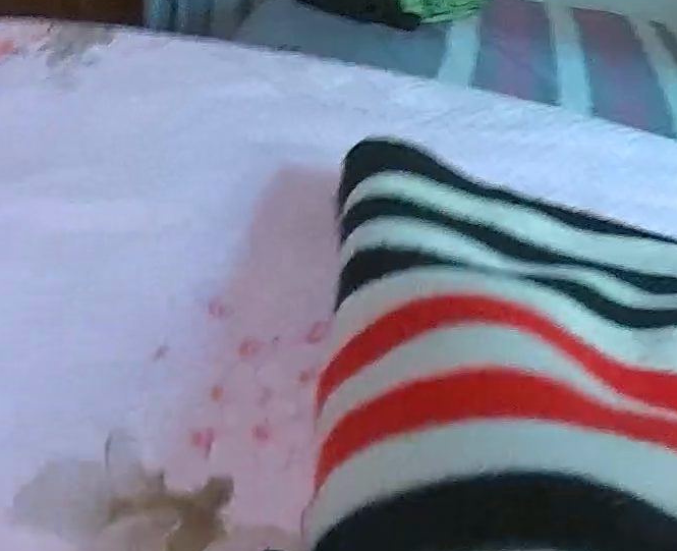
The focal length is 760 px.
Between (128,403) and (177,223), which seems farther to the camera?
(177,223)

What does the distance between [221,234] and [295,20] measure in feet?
3.611

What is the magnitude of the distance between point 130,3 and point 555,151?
1.663 meters

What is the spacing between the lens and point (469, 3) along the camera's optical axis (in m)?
1.452

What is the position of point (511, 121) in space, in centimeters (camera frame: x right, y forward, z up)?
(9.8, 42.6, 9.1)

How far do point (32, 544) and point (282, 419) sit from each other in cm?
8.3

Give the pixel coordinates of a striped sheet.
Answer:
(664,79)

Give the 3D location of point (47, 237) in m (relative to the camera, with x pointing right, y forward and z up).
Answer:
(-0.115, 0.283, 0.018)

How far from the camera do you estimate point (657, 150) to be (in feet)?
1.386

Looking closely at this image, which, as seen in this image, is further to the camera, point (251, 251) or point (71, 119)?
point (71, 119)

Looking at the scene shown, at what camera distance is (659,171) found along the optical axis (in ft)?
1.306

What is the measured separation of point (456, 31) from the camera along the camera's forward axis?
4.431 feet

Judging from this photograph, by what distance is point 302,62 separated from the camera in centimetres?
46.7

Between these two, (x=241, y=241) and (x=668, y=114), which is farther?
(x=668, y=114)

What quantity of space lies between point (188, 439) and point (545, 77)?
113.3cm

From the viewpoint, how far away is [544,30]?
142.7cm

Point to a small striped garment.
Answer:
(584,394)

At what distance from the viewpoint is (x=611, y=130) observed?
1.430ft

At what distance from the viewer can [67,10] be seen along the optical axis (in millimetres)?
1835
